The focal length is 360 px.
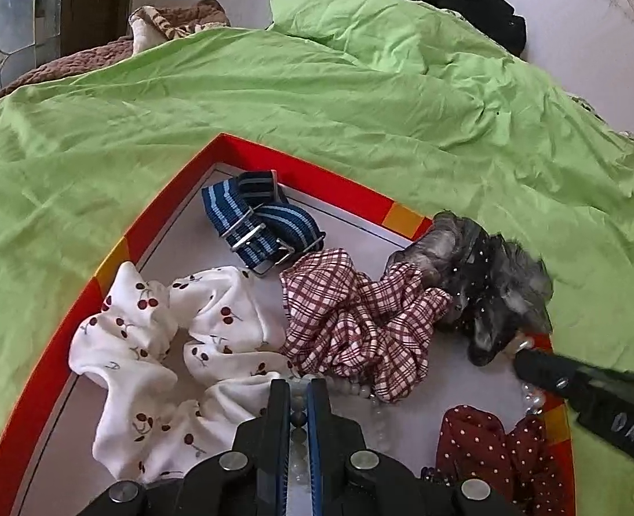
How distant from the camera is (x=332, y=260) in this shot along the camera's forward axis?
0.553 ft

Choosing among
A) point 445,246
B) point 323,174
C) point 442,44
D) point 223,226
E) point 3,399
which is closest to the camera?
point 3,399

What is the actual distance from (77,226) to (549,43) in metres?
0.931

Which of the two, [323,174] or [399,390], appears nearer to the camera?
[399,390]

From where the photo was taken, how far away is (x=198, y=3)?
20.63 inches

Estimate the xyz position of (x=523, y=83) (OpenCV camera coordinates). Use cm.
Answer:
(33.2, -28.8, 45.4)

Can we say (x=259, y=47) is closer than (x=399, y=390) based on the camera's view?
No

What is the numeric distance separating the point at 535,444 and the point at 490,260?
116 mm

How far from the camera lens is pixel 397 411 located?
15.8 cm

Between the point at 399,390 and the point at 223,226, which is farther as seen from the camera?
the point at 223,226

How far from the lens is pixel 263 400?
0.389ft

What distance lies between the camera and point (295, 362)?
5.54 inches

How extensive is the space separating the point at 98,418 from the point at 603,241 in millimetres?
656

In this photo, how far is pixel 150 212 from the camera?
0.161 m

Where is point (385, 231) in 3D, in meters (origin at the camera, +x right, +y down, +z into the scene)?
(0.049, -0.019, 0.252)

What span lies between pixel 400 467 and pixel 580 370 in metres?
0.117

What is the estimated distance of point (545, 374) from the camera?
0.485 ft

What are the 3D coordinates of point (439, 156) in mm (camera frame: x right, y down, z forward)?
(150, -126, 407)

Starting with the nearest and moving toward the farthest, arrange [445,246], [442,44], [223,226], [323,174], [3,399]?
[3,399], [223,226], [445,246], [323,174], [442,44]

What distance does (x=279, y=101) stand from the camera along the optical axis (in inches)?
14.31

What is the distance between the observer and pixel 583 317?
0.302 meters

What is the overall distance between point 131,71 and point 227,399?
0.374 meters

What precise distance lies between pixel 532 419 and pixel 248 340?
0.502ft
